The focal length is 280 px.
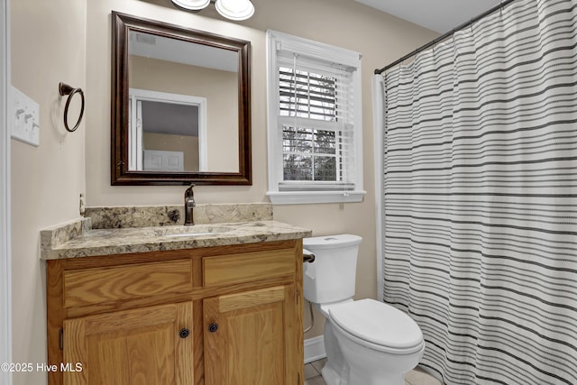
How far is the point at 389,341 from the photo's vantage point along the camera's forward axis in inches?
47.5

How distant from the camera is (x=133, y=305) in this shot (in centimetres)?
99

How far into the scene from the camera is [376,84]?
7.06 feet

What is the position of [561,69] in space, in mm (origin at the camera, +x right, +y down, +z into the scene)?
(1130, -508, 1147)

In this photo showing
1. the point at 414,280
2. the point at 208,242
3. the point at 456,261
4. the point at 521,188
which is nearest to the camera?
the point at 208,242

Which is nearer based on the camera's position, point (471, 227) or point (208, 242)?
point (208, 242)

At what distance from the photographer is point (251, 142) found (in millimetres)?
1721

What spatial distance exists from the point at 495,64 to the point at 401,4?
1.09 metres

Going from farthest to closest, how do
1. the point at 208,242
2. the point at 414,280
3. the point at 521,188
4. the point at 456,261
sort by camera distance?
the point at 414,280
the point at 456,261
the point at 521,188
the point at 208,242

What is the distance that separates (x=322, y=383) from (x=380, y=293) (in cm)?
80

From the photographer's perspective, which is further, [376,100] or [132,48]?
[376,100]

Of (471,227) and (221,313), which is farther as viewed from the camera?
(471,227)

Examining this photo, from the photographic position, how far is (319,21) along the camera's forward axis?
6.43 feet

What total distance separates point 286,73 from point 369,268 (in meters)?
1.55

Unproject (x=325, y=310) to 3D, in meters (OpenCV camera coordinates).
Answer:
(0.21, 0.68, 1.60)

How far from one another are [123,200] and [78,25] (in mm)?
831

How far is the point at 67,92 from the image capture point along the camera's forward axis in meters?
1.08

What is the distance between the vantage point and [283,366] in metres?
1.22

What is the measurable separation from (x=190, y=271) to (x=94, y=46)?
1.23 meters

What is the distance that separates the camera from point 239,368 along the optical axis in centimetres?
112

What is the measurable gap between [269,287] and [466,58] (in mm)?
1610

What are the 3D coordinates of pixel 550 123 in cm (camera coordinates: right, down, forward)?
(111, -29, 117)

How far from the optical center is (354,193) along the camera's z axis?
2041 mm
